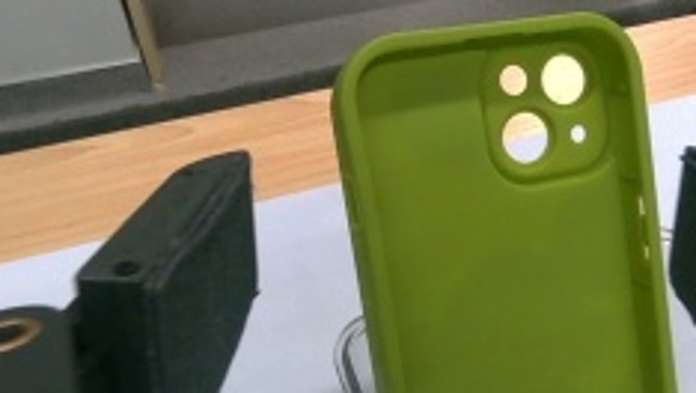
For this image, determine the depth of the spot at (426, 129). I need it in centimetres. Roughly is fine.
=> 15 centimetres
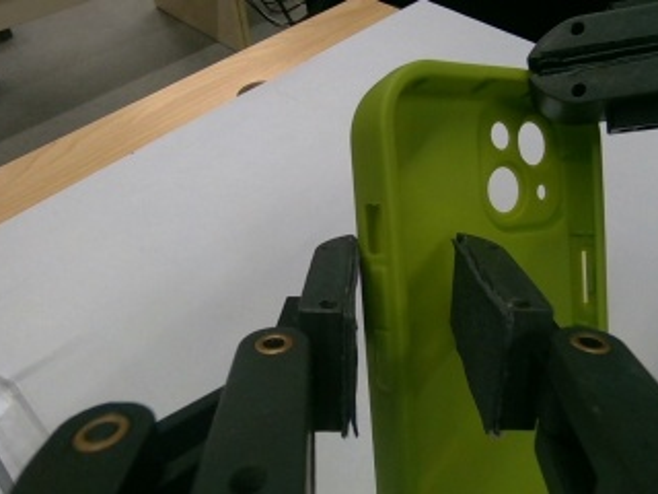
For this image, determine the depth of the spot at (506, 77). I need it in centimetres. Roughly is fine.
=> 11 centimetres
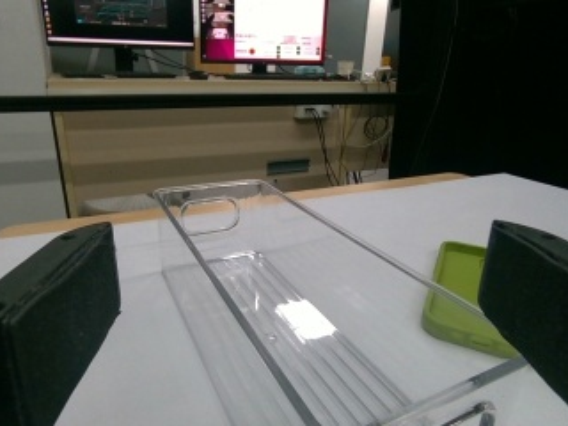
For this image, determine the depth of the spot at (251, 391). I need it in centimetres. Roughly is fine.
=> 16 centimetres
